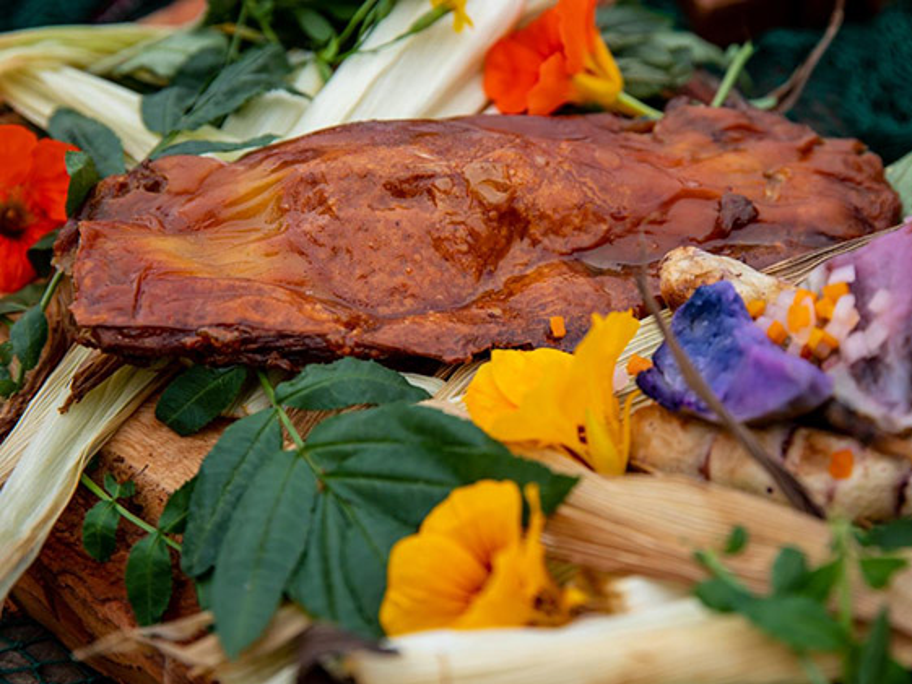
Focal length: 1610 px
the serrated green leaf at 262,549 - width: 0.6in
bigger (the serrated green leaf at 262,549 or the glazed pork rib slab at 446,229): the glazed pork rib slab
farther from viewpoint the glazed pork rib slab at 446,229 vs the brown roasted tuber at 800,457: the glazed pork rib slab
